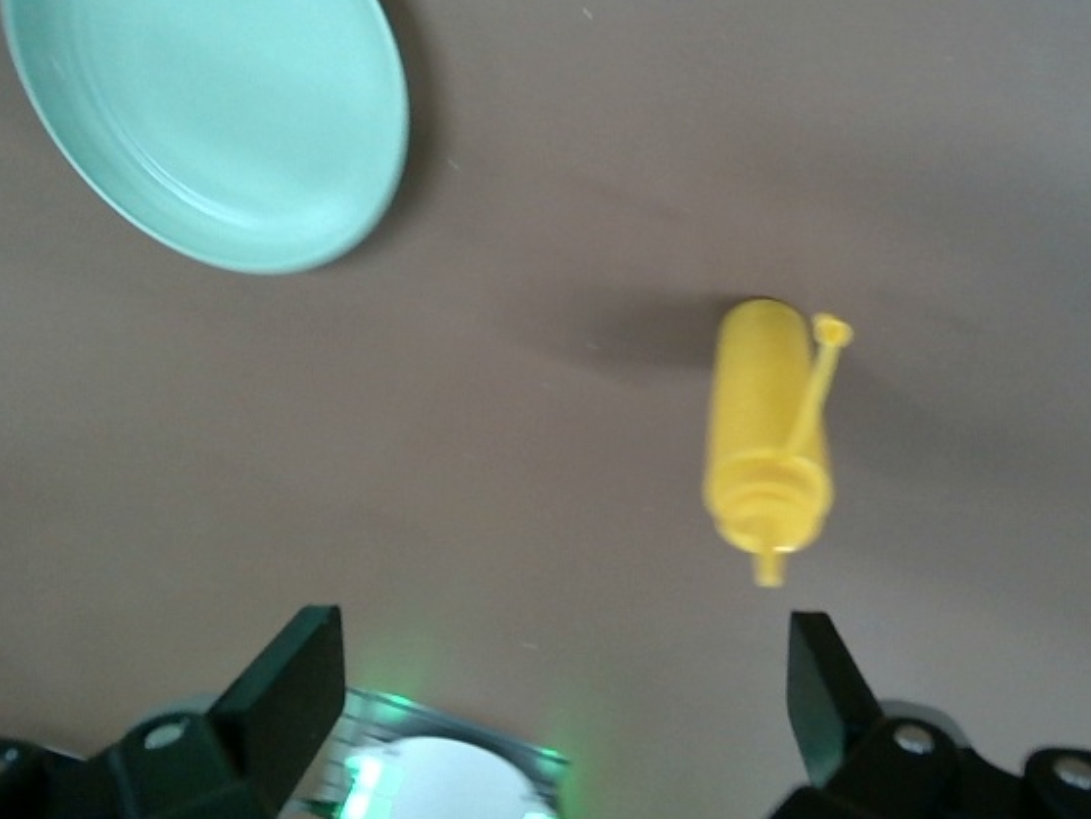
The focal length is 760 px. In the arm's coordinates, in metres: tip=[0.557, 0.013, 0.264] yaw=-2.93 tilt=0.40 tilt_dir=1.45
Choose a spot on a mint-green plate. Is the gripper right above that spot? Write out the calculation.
Mint-green plate: at (202, 46)
Where the gripper would land: (664, 228)
Offset right in the image ≈ -0.233 m
Offset up in the image ≈ 0.090 m
Image right, in the arm's axes = (cos(yaw), sin(yaw)) = (cos(-2.93), sin(-2.93)) = (-0.978, -0.210)
Image up, in the arm's axes = (-sin(yaw), cos(yaw)) = (0.210, -0.978)
Move = offset right * image right + offset up * image up = -0.233 * (-0.978, -0.210) + 0.090 * (0.210, -0.978) = (0.247, -0.039) m
New position = tip + move = (0.557, 0.013) + (0.247, -0.039) = (0.804, -0.026) m
Length of the move = sqrt(0.247^2 + (-0.039)^2) = 0.250 m
Lined up (within 0.02 m)? 0.250 >= 0.02, so no
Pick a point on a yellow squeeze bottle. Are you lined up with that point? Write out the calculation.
Yellow squeeze bottle: at (768, 471)
Where the gripper would land: (664, 228)
Offset right in the image ≈ 0.050 m
Offset up in the image ≈ -0.047 m
Image right, in the arm's axes = (cos(yaw), sin(yaw)) = (cos(-2.93), sin(-2.93)) = (-0.978, -0.210)
Image up, in the arm's axes = (-sin(yaw), cos(yaw)) = (0.210, -0.978)
Move = offset right * image right + offset up * image up = 0.050 * (-0.978, -0.210) + (-0.047) * (0.210, -0.978) = (-0.059, 0.035) m
New position = tip + move = (0.557, 0.013) + (-0.059, 0.035) = (0.498, 0.048) m
Length of the move = sqrt((-0.059)^2 + 0.035^2) = 0.069 m
Lined up (within 0.02 m)? 0.069 >= 0.02, so no
